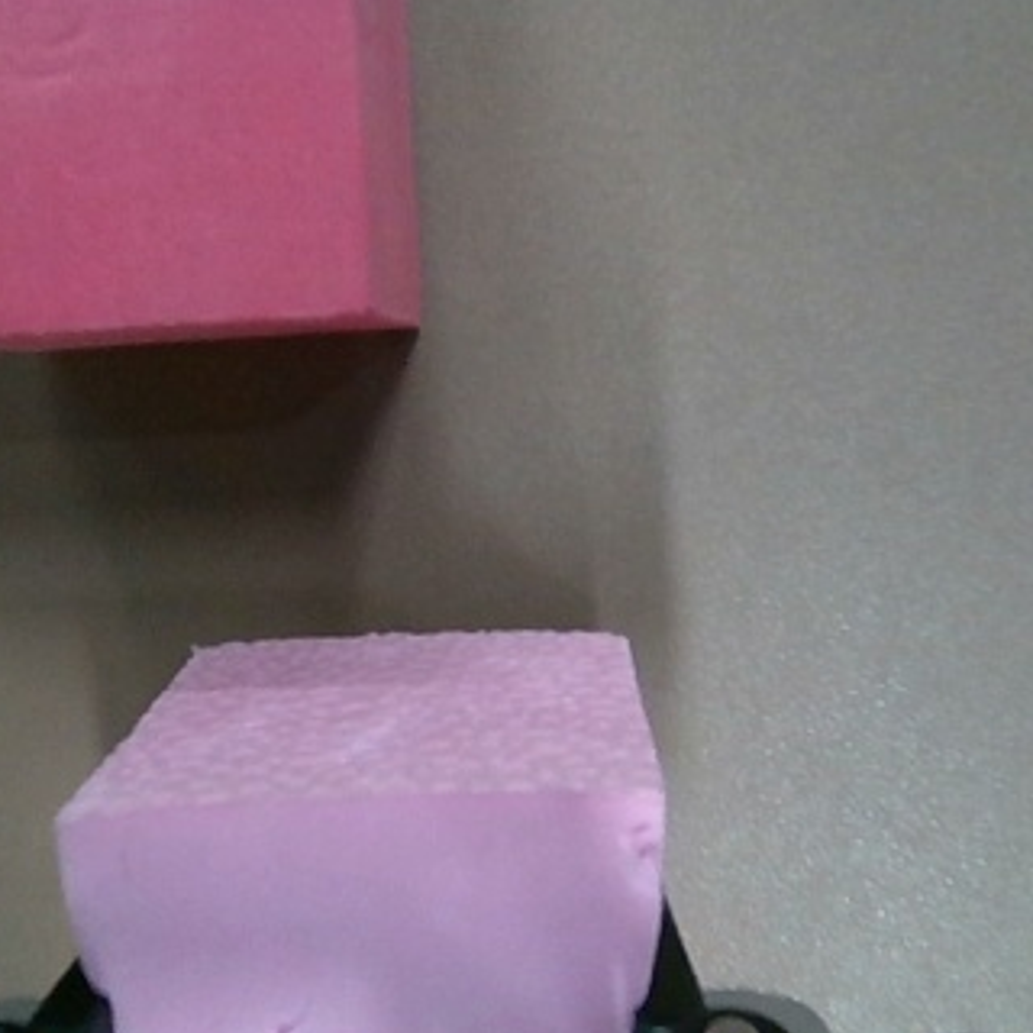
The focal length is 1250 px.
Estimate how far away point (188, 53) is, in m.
0.13
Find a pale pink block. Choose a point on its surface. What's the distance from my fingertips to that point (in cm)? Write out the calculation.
Where the fingertips would meet: at (396, 918), depth ~ 16.4 cm
Pale pink block: at (359, 863), depth ~ 12.4 cm
Forward = object depth - fingertip depth = 12.4 - 16.4 = -4.0 cm
Right of the fingertips ~ -0.1 cm
Down from the fingertips ~ -2.0 cm
Straight-line distance = sqrt(forward**2 + right**2 + down**2) = sqrt((-4.0)**2 + (-0.1)**2 + (-2.0)**2) = 4.5 cm
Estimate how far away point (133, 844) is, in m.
0.12
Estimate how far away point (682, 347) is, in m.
0.18
